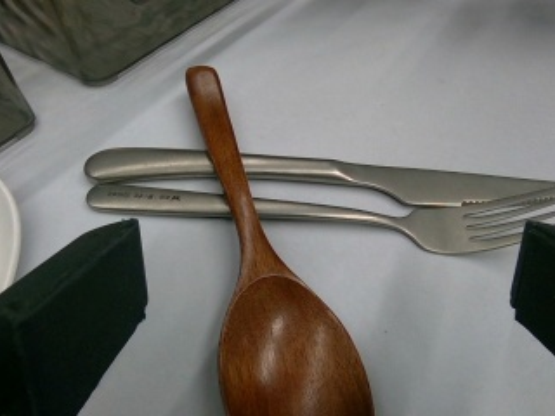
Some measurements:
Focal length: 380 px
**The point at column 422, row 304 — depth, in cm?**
13.5 cm

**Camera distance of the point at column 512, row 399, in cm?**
11.7 cm

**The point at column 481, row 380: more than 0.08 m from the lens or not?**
yes

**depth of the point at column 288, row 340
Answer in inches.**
4.4 in

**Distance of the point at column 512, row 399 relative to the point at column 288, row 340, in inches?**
3.0 in

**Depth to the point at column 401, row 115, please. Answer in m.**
0.202 m

